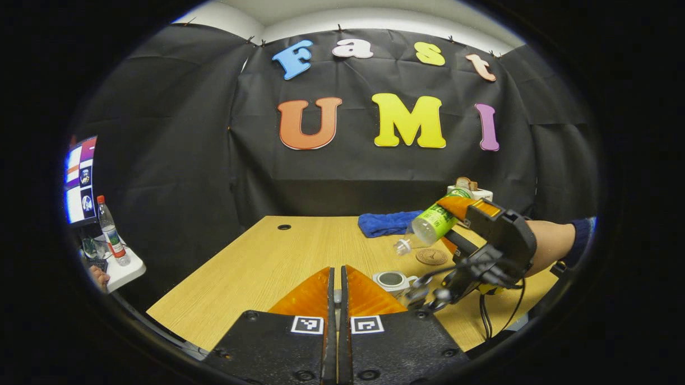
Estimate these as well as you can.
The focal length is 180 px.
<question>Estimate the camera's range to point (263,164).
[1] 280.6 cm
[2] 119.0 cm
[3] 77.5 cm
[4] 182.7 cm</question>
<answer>3</answer>
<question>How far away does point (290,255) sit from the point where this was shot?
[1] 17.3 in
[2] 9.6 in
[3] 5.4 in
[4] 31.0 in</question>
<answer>1</answer>
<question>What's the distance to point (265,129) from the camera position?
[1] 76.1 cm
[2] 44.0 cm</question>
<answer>1</answer>
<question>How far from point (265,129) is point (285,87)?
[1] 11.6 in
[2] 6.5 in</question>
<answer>1</answer>
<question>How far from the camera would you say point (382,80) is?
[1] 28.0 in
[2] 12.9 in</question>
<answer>1</answer>
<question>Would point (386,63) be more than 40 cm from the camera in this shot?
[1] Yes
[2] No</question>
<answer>1</answer>
